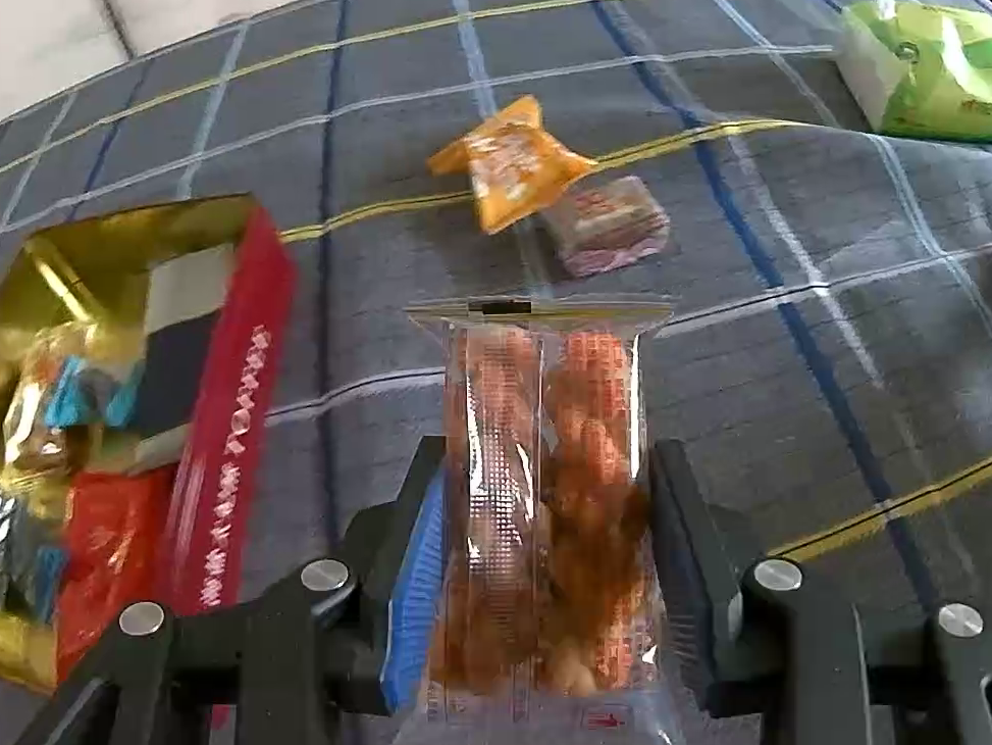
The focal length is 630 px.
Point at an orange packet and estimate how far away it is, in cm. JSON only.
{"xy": [511, 160], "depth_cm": 30.1}
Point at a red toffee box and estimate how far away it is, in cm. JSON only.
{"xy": [220, 451], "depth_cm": 20.9}
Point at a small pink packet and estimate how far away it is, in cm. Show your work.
Pixel: (608, 227)
Edges: (587, 180), (625, 266)
Apparent size = √((625 - 587)² + (266 - 180)²) = 94 px
Actual size ≈ 4.5 cm
Depth = focal length × actual size / apparent size = 630 × 4.5 / 94 = 30.2 cm
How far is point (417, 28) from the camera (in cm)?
46.2
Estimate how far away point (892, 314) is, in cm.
26.3
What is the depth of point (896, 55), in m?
0.32
